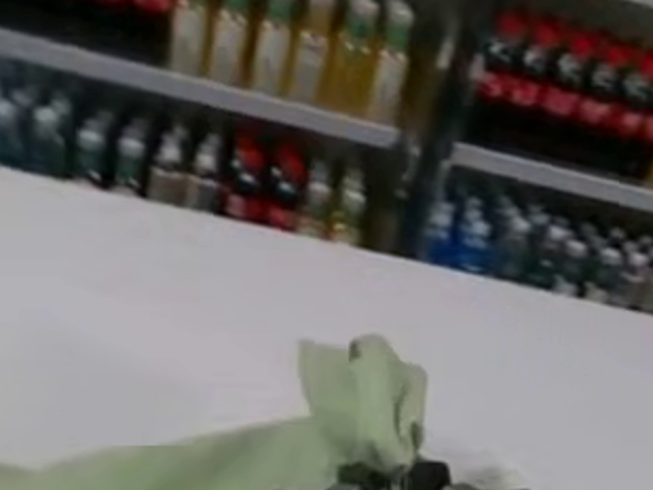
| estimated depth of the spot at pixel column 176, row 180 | 1.3 m |
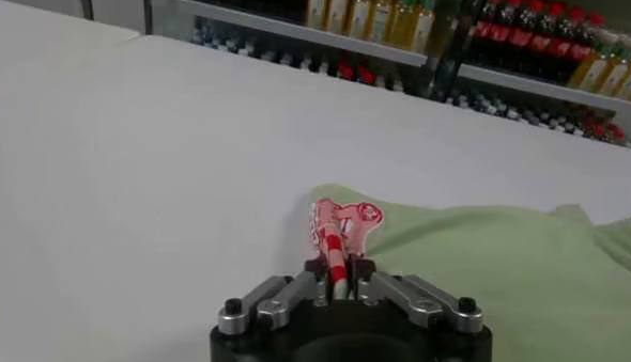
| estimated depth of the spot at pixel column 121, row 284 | 0.2 m |
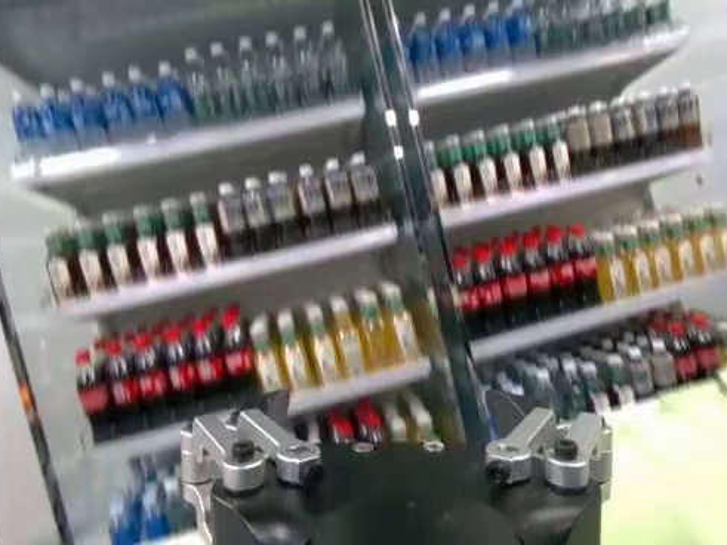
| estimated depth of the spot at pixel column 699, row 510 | 0.3 m |
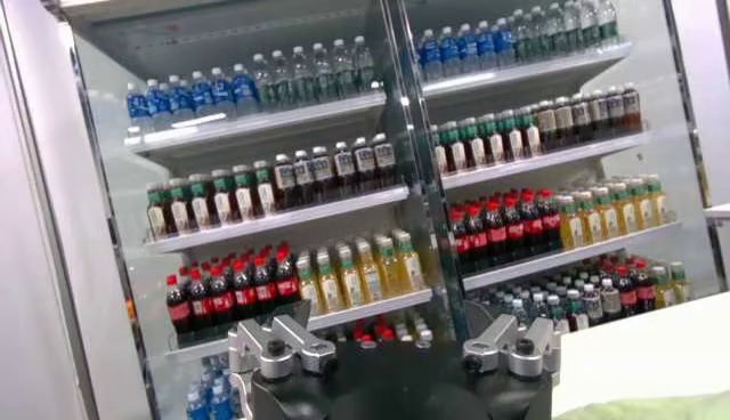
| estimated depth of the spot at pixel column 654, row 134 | 1.4 m |
